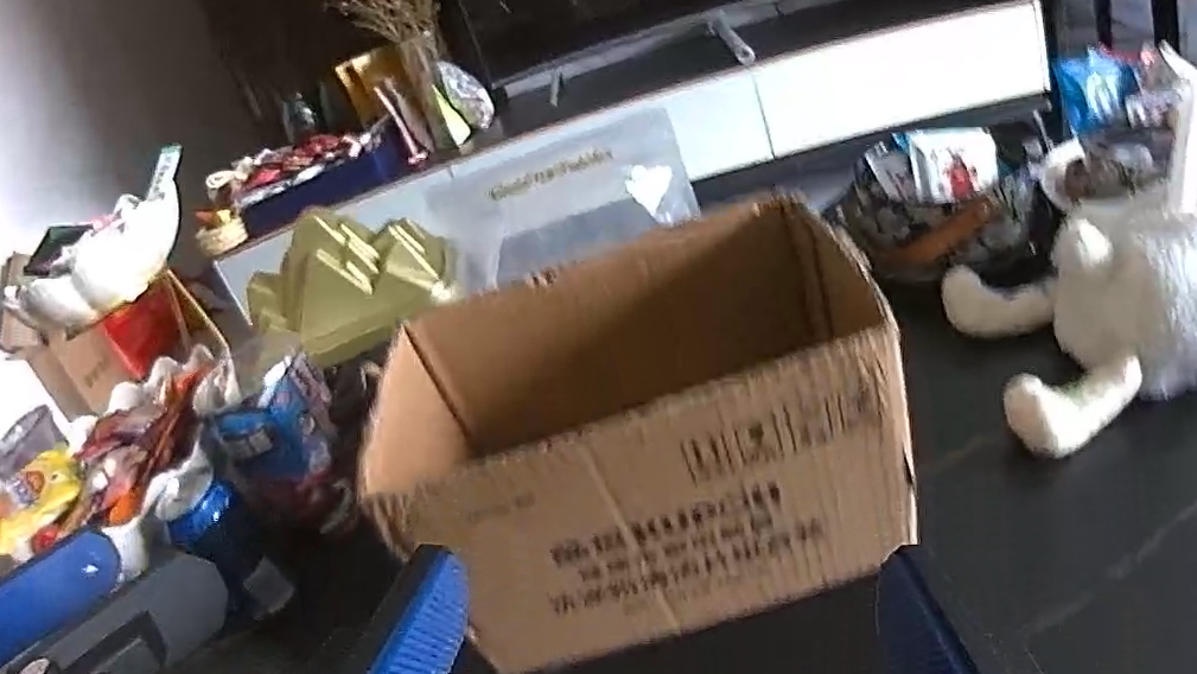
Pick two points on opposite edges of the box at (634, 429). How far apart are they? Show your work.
True span ≈ 20.7 cm
Edge pixels: (581, 261), (698, 628)
Apparent span = √((698 − 581)² + (628 − 261)²) = 385 px
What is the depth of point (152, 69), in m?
2.579
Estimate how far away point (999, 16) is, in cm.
131.3
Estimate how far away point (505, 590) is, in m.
0.322
